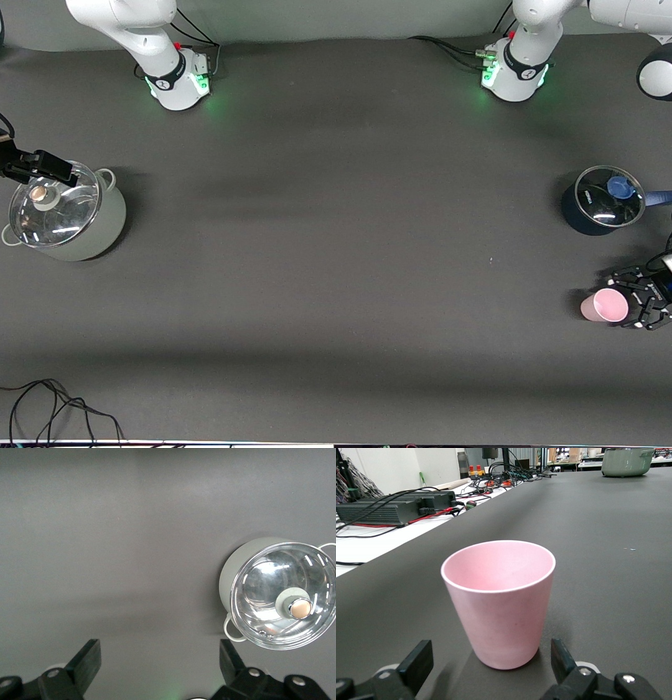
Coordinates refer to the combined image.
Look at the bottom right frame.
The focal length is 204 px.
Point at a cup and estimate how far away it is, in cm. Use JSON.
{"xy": [499, 600], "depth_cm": 11.1}
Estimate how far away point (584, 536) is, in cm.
38.9
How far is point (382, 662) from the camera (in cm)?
17.1
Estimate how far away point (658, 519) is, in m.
0.444
